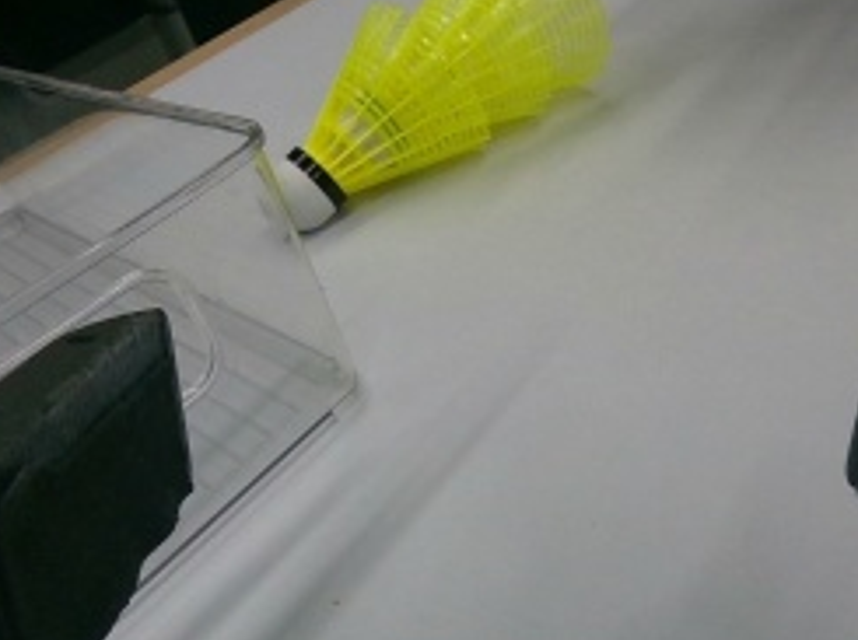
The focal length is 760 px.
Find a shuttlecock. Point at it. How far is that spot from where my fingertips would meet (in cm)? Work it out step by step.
Where the fingertips would meet: pixel (533, 391), depth ≈ 11.2 cm
Shuttlecock: pixel (457, 71), depth ≈ 27.4 cm
Ahead = object depth - fingertip depth = 27.4 - 11.2 = 16.2 cm
Right of the fingertips ≈ -1.3 cm
Down from the fingertips ≈ -11.3 cm
Total distance = √(ahead² + right² + down²) = √(16.2² + (-1.3)² + (-11.3)²) = 19.8 cm
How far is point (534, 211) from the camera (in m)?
0.264
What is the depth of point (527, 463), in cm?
18.4
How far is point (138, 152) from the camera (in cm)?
21.1
